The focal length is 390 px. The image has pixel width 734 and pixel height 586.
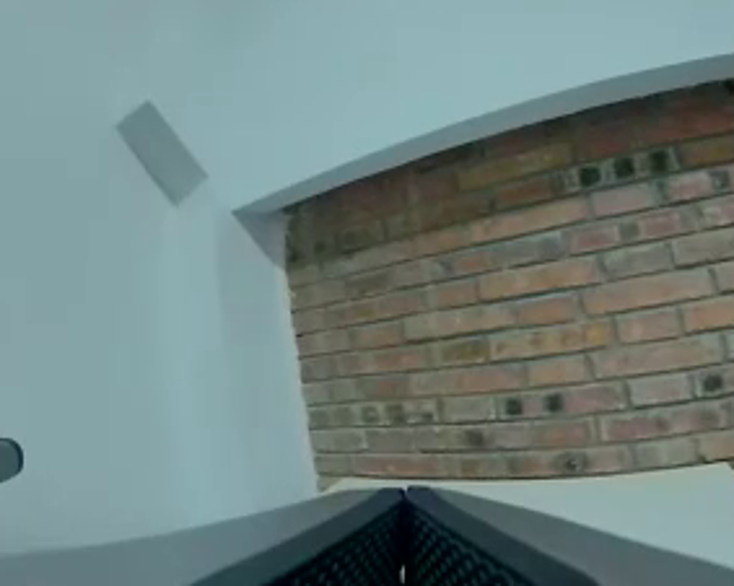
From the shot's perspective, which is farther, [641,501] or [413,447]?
[413,447]

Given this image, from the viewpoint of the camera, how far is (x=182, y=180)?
86.8 cm

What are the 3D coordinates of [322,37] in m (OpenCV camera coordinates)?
(-0.105, -0.556, 0.770)

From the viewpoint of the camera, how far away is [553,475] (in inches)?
25.39

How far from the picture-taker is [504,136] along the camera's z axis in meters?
0.720

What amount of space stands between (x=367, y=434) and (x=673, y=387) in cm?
62.7

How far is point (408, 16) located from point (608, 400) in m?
0.815

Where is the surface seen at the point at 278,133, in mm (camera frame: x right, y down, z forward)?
(-195, -346, 817)

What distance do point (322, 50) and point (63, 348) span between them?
0.789m

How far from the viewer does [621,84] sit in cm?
51.0

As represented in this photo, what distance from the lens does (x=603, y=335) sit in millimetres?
618

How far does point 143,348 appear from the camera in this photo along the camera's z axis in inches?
30.49

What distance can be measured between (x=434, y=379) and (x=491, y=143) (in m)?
0.494

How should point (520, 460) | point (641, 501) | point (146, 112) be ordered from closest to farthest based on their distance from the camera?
point (641, 501) → point (520, 460) → point (146, 112)

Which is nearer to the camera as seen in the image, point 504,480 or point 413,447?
point 504,480

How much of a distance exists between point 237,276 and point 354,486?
21.18 inches

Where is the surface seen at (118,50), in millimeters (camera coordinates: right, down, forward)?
(-629, -597, 811)

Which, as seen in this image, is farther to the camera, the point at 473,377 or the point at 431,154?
the point at 431,154

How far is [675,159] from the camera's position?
1.827 ft

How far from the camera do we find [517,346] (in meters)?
0.696

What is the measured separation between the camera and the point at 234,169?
88.2cm

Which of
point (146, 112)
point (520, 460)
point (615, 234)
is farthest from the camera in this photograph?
point (146, 112)

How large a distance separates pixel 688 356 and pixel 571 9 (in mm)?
627
